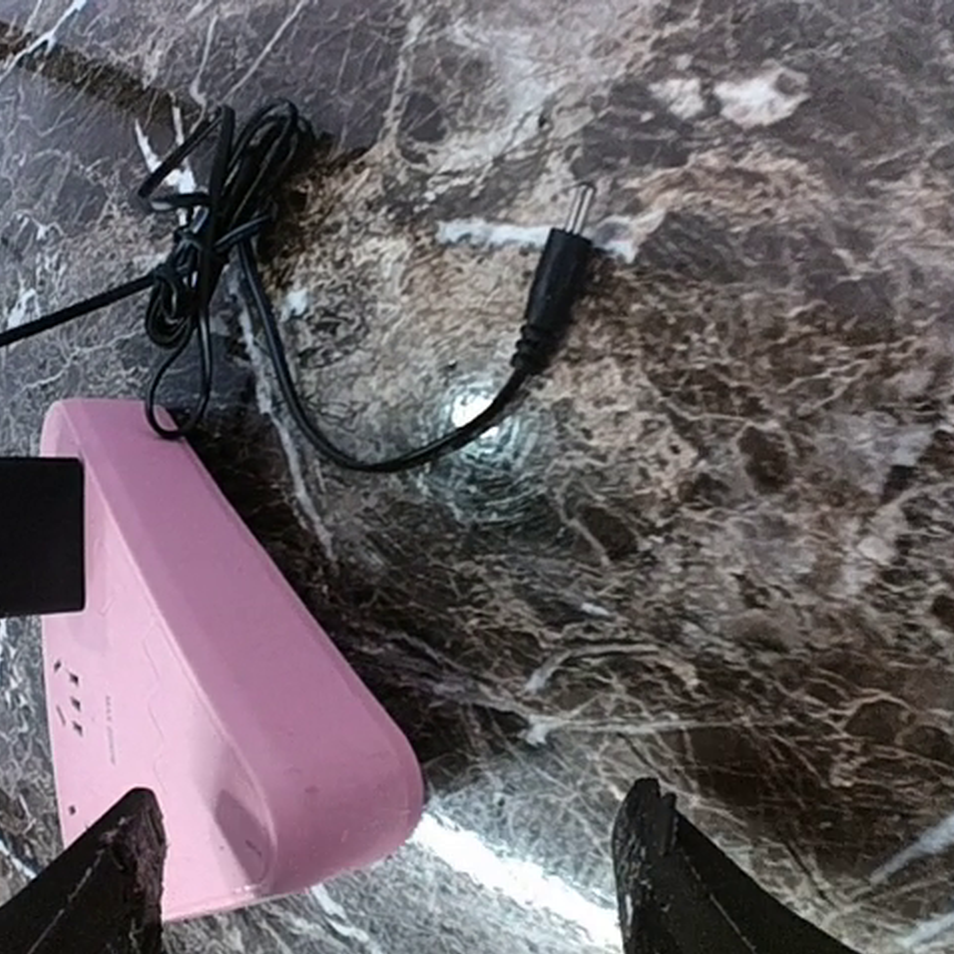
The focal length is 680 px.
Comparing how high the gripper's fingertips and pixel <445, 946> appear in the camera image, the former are higher.
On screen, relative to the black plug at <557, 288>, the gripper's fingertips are lower.
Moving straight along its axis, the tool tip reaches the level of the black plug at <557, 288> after 55 mm.
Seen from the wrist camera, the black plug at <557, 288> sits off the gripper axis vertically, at 68 mm up.
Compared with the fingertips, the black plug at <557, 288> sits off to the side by 29 mm to the right.
